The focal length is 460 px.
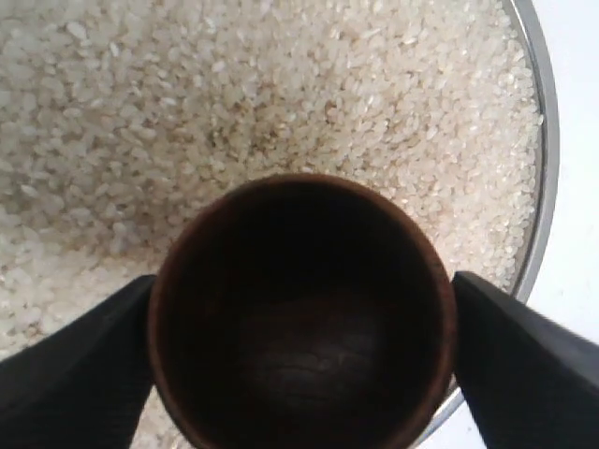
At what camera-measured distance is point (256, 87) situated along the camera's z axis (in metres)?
0.151

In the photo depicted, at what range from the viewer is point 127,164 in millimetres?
137

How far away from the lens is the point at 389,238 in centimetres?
12.2

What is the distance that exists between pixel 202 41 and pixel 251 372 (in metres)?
0.099

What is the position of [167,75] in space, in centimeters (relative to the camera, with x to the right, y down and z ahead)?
(-3.8, -3.8, 13.5)

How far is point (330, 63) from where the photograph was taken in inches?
6.00

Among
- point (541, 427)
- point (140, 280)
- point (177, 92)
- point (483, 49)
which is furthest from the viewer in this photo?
point (483, 49)

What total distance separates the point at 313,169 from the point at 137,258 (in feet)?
0.218

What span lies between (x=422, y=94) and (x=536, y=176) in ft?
0.208

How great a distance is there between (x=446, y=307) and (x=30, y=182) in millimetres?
112

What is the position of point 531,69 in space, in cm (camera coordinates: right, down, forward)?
(8.8, -5.1, 17.6)

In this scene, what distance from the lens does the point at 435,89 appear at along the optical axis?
6.34 inches

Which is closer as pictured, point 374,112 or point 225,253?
point 225,253

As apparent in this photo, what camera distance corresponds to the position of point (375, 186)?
16.9 cm

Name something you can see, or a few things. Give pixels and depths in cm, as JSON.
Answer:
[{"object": "cup", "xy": [301, 314], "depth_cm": 15.0}, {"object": "rice", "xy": [281, 93], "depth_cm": 15.4}]

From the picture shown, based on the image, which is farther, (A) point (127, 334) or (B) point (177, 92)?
(B) point (177, 92)

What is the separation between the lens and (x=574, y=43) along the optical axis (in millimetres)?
221

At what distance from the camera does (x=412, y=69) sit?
0.157 meters
